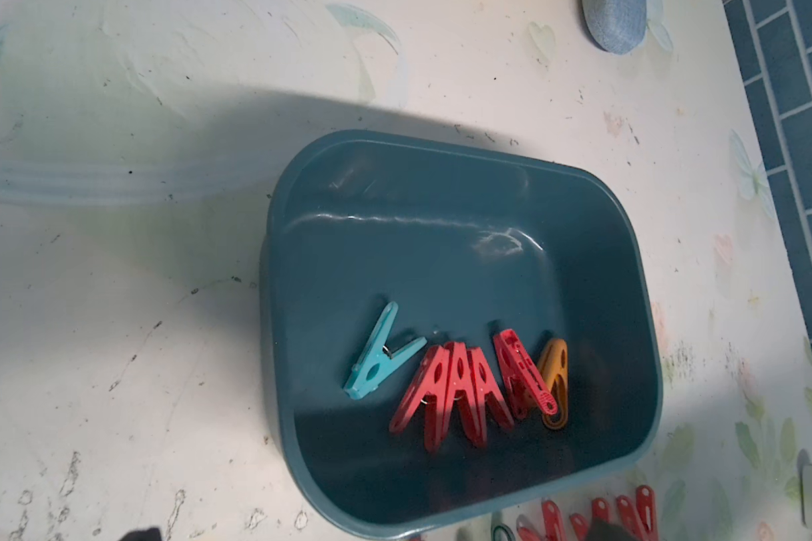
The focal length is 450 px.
If the image were flipped left-to-right, on which side of the light teal clothespin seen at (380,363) would the red peg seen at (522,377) be, left or right?
Answer:
left
Suppose a tracker confused the two and placed the red peg at the light teal clothespin's location. In the image, is its error toward the right or left?
Answer:
left
